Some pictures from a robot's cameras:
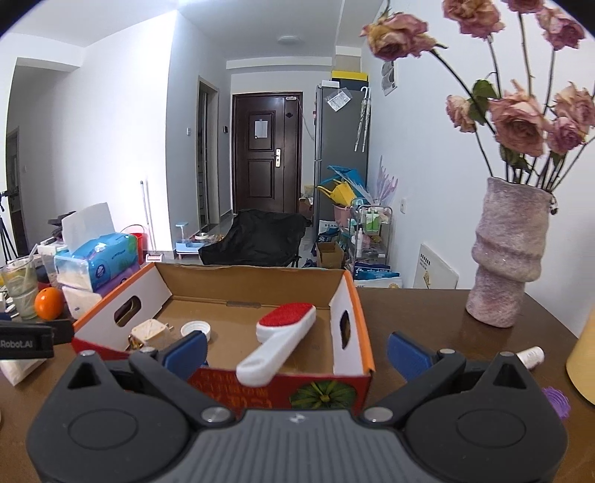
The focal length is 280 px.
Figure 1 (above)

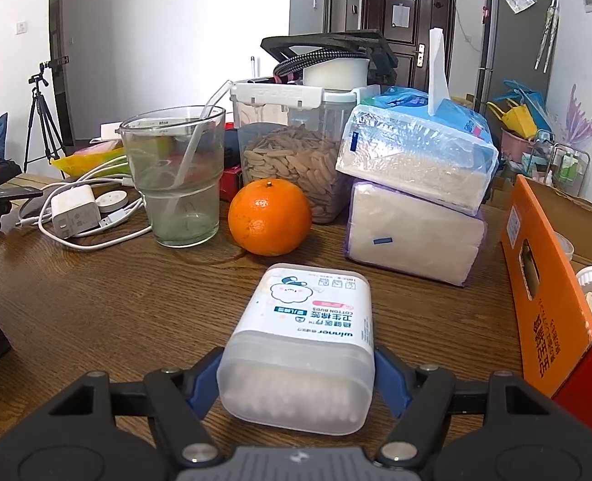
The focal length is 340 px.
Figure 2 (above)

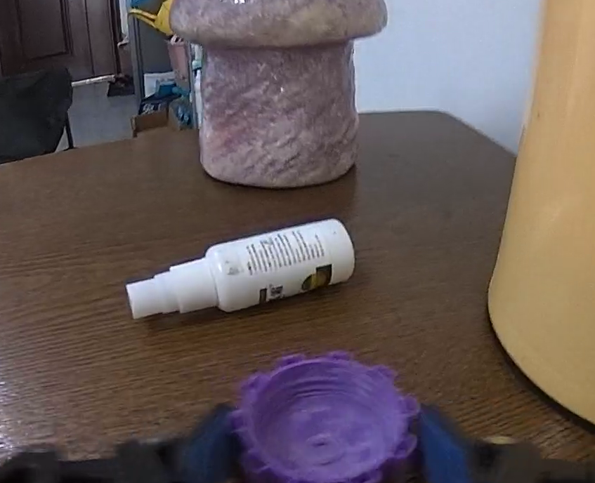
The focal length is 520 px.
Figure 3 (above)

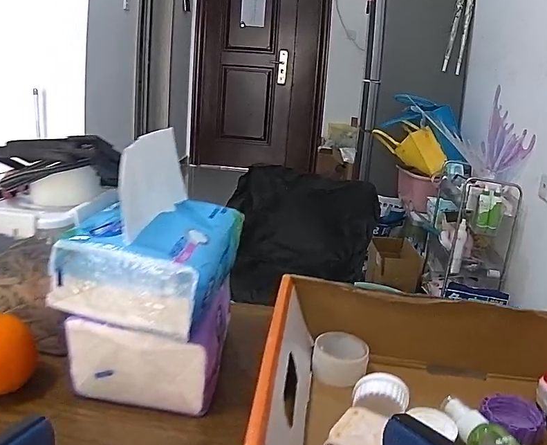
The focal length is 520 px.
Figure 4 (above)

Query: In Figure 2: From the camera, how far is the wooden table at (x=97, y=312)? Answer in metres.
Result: 0.20
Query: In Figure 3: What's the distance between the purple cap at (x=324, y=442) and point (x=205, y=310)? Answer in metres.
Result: 0.10
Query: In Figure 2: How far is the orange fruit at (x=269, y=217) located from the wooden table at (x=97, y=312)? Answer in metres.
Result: 0.14
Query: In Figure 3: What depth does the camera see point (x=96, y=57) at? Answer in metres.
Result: 3.99
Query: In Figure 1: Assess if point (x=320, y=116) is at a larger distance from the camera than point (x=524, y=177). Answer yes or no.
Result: Yes.
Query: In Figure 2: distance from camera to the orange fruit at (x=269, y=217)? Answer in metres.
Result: 0.24
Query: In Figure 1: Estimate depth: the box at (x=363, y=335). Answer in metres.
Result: 0.26
